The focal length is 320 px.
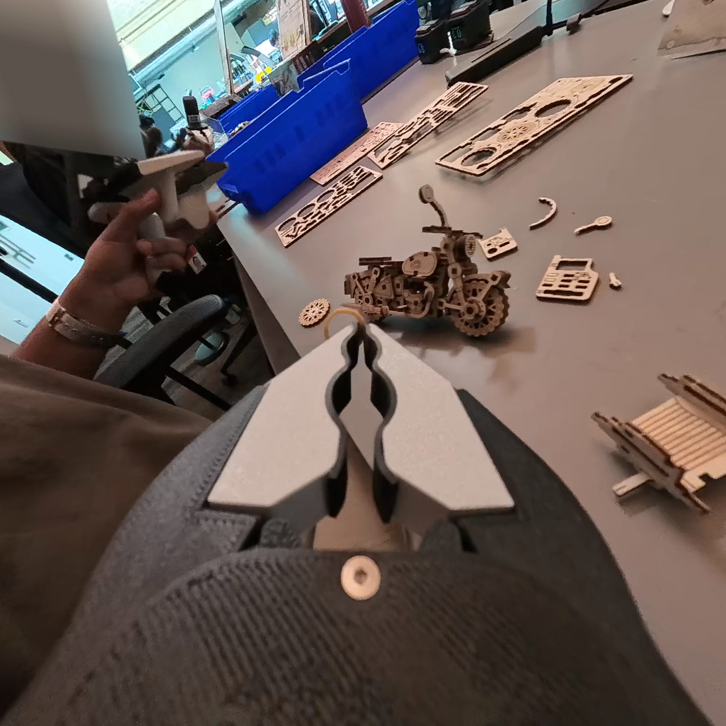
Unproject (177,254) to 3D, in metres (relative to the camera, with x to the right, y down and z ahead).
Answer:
(-0.211, -0.125, 0.366)

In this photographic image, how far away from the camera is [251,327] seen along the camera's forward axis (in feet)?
5.208

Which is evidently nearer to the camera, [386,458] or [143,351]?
[386,458]

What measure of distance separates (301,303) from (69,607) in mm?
265

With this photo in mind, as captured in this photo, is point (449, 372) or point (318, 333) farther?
point (318, 333)

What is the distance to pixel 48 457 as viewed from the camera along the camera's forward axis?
0.203 metres

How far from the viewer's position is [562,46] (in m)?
0.412

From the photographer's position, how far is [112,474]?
0.221 meters

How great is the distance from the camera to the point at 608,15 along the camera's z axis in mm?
402

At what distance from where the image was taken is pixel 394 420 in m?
0.084

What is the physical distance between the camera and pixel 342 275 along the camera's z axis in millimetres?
331

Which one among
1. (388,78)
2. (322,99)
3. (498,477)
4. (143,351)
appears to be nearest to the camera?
(498,477)

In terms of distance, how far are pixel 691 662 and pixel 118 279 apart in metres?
0.468

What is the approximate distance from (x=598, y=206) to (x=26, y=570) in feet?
1.294

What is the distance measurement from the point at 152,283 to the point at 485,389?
0.373 m

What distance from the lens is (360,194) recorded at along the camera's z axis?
0.434 metres

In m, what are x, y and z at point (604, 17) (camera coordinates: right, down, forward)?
(0.313, -0.448, 0.405)

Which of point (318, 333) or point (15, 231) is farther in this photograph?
point (15, 231)

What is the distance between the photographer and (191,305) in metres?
0.434

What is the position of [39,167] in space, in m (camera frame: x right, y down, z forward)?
(-0.864, -0.524, 0.854)

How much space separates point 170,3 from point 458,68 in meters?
6.200

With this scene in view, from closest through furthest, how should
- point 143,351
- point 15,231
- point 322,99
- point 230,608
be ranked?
point 230,608 → point 143,351 → point 322,99 → point 15,231

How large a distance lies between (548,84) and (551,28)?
17.1 centimetres
